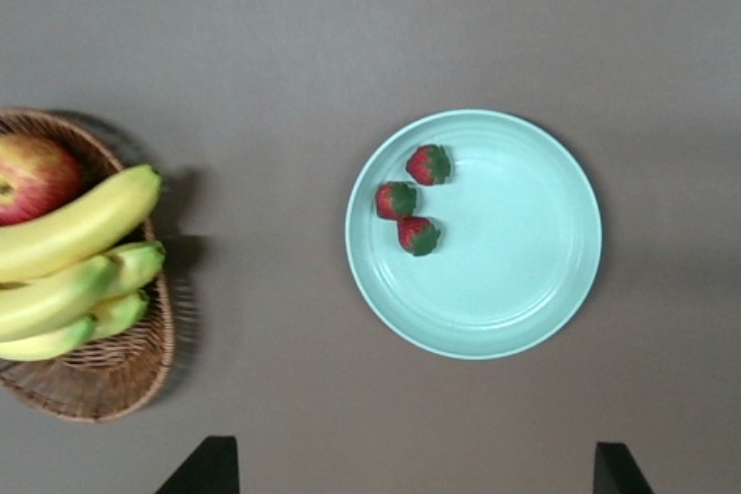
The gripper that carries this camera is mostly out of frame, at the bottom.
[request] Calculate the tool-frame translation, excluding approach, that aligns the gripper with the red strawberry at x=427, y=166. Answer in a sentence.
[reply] It's 1.1 centimeters to the left and 9.7 centimeters up in the gripper's frame.
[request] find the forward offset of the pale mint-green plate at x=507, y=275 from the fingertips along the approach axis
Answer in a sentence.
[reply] Projected onto the approach axis, the distance from the fingertips to the pale mint-green plate at x=507, y=275 comes to 33.1 centimeters.
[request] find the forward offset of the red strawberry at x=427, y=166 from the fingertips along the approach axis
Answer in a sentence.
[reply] Projected onto the approach axis, the distance from the fingertips to the red strawberry at x=427, y=166 comes to 29.7 centimeters.
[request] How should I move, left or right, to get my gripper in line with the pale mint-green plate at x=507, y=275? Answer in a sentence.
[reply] Relative to the gripper, the pale mint-green plate at x=507, y=275 is on the right.
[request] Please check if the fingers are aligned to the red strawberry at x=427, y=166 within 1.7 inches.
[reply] nope
